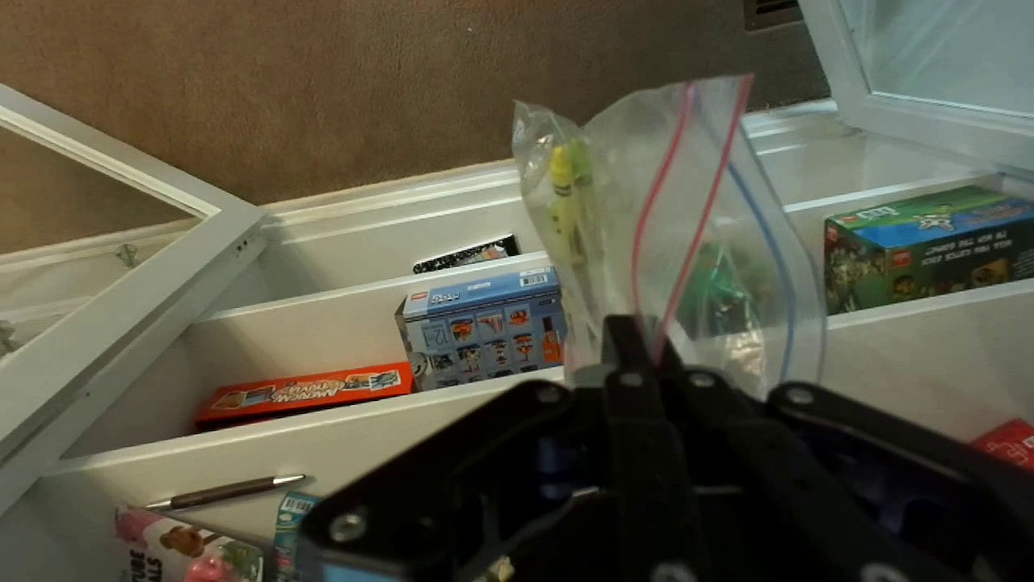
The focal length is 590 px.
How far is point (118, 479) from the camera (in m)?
0.504
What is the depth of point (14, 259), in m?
1.076
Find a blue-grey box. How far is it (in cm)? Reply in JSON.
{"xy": [485, 332], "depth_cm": 72.6}
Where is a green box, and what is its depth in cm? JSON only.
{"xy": [930, 255], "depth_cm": 65.3}
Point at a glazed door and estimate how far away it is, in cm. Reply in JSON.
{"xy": [133, 315], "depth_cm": 64.3}
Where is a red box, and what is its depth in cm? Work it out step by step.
Position in the image: (312, 394)
Edge pixels: (202, 408), (413, 375)
Apparent span = √((413 - 202)² + (408 - 375)²) = 214 px
Real span ≈ 27.5 cm
Distance from the camera = focal length × real span / apparent span = 590 × 27.5 / 214 = 75.8 cm
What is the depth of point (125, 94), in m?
1.040
